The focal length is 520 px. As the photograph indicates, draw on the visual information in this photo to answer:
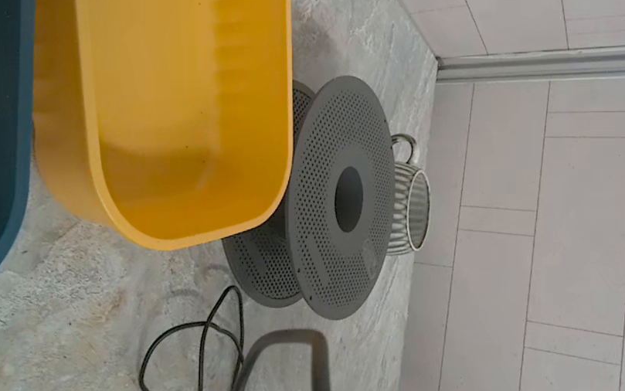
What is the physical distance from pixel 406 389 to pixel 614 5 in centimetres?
61.3

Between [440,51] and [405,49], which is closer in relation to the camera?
[405,49]

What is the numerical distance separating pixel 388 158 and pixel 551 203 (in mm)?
399

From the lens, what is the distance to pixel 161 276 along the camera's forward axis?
1.200ft

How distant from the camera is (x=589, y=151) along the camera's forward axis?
773 millimetres

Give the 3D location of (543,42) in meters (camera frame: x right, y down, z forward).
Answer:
(0.357, -0.216, 0.784)

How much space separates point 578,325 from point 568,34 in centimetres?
40.4

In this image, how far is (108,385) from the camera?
1.092ft

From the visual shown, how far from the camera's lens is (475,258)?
82.7cm

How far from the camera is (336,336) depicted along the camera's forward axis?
59.4 centimetres

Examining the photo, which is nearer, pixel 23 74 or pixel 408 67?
pixel 23 74

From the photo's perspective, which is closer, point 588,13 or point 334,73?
point 334,73

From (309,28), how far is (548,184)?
48.9cm

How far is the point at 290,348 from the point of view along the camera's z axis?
1.679 ft

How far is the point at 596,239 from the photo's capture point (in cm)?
74.7

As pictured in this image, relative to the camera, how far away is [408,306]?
0.788m

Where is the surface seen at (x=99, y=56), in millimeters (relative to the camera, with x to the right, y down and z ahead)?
(-124, -75, 315)

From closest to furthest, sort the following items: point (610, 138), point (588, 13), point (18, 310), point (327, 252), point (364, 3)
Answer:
1. point (18, 310)
2. point (327, 252)
3. point (364, 3)
4. point (588, 13)
5. point (610, 138)

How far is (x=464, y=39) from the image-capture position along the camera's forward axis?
82.1 cm

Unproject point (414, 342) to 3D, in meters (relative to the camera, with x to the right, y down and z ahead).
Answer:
(0.172, 0.233, 0.850)

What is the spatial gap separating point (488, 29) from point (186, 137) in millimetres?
577

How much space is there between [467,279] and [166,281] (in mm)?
585

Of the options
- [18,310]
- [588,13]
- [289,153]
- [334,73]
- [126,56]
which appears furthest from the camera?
[588,13]
